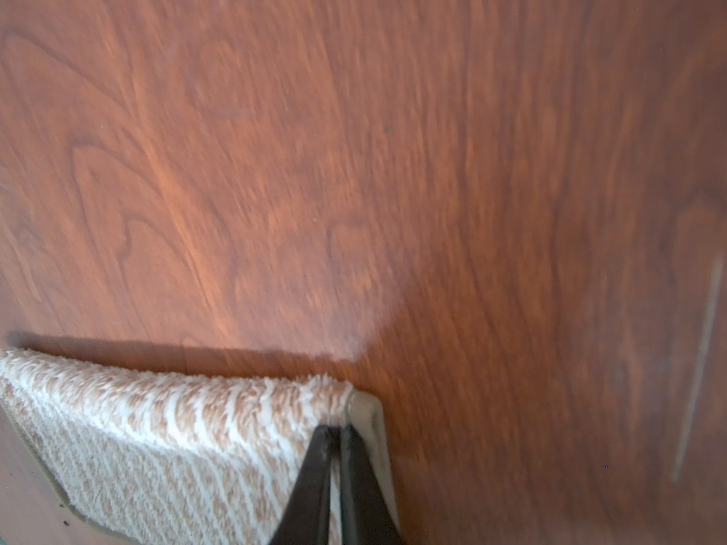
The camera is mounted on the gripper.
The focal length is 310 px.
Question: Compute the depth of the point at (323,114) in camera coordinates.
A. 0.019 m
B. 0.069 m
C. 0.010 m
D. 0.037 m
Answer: B

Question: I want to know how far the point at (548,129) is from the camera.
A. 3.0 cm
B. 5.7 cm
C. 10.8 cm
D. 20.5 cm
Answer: B

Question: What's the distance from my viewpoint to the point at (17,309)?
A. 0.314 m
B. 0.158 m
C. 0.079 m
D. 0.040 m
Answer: B

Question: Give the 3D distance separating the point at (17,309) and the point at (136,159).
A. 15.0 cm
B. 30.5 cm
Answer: A

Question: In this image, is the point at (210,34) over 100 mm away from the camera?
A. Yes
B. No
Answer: B

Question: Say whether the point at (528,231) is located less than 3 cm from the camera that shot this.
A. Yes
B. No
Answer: B

